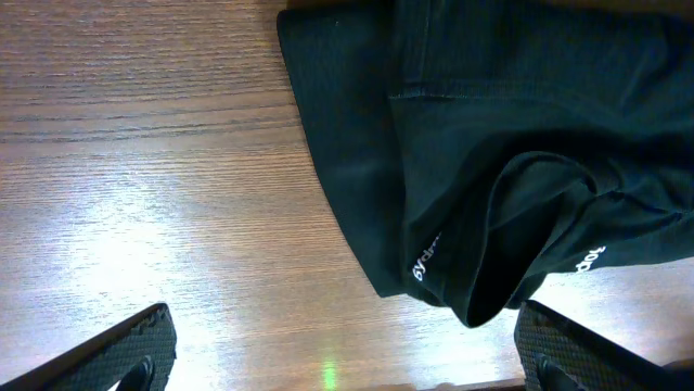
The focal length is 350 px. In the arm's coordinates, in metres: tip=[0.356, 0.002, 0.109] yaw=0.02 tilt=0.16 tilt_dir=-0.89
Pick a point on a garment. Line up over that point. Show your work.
Garment: pixel (497, 110)
Going straight down, the gripper lands at: (326, 141)
Error right in the image ≈ 0.088 m
Error up in the image ≈ 0.018 m
Image right, in the arm's axes = (cos(yaw), sin(yaw)) = (cos(0.02), sin(0.02)) = (1.000, 0.020)
Image up, in the arm's axes = (-sin(yaw), cos(yaw)) = (-0.020, 1.000)
Move = error right × image right + error up × image up = 0.088 × (1.000, 0.020) + 0.018 × (-0.020, 1.000) = (0.088, 0.020) m
New position = tip + move = (0.356, 0.002) + (0.088, 0.020) = (0.444, 0.022) m
Distance to move = √(0.088² + 0.020²) = 0.090 m
Already lined up (within 0.02 m)? 0.090 ≥ 0.02, so no
